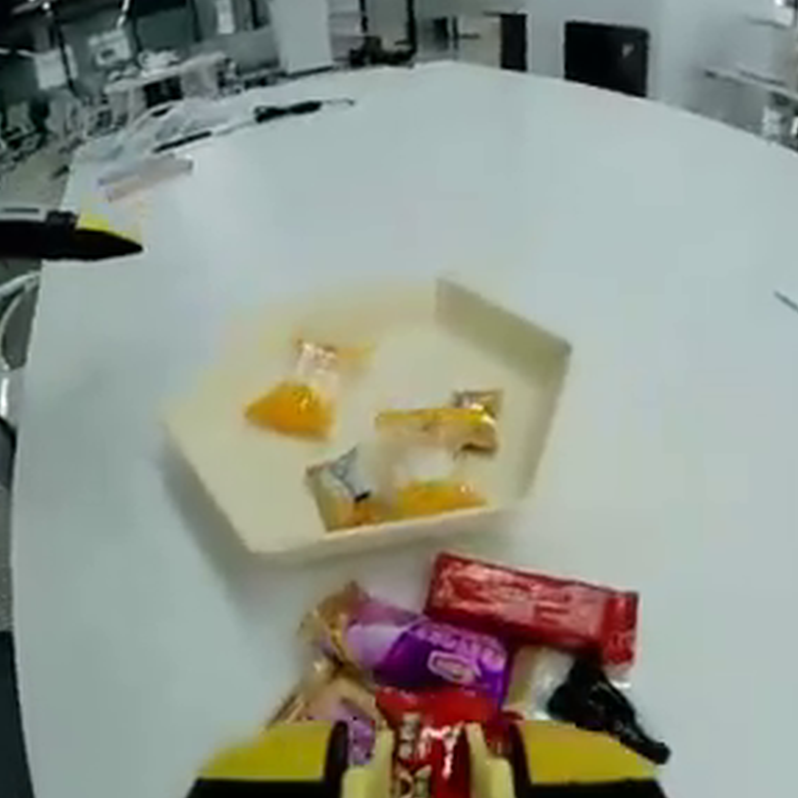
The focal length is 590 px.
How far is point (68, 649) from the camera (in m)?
0.226
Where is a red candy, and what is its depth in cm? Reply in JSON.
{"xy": [526, 607], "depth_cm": 21.8}
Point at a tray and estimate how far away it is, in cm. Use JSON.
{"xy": [437, 340], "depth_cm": 36.3}
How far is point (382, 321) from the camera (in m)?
0.373
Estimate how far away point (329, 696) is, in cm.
19.0
